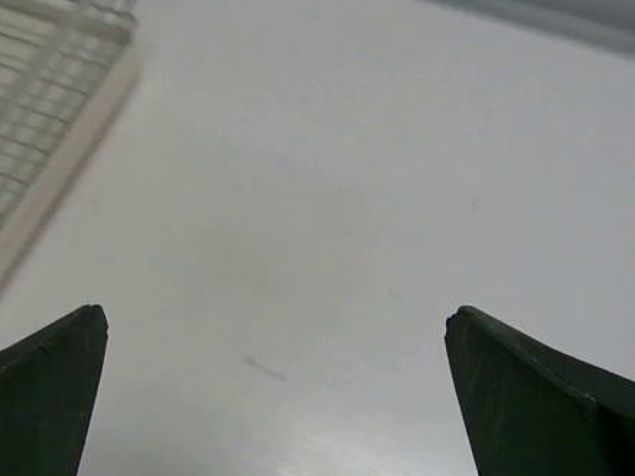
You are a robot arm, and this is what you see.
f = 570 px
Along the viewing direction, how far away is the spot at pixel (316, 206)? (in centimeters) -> Roughly 46.1 centimeters.
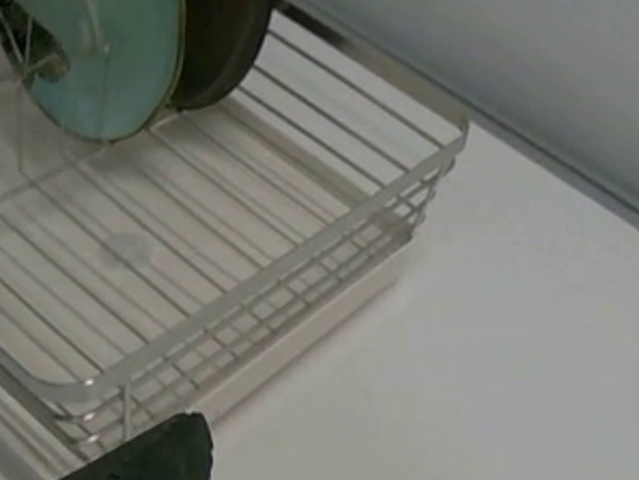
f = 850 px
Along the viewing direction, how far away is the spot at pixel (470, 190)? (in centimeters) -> Roughly 70.0 centimeters.
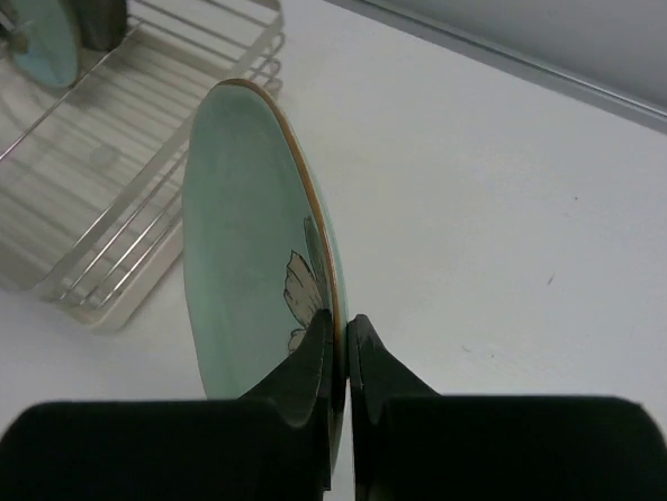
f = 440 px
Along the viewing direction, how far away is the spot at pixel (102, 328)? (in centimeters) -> Roughly 39.9 centimeters.
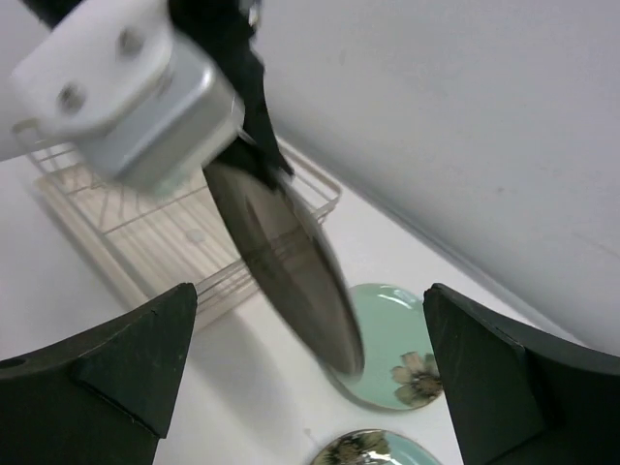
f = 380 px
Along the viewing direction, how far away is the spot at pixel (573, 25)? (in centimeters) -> Roughly 49.5 centimeters.
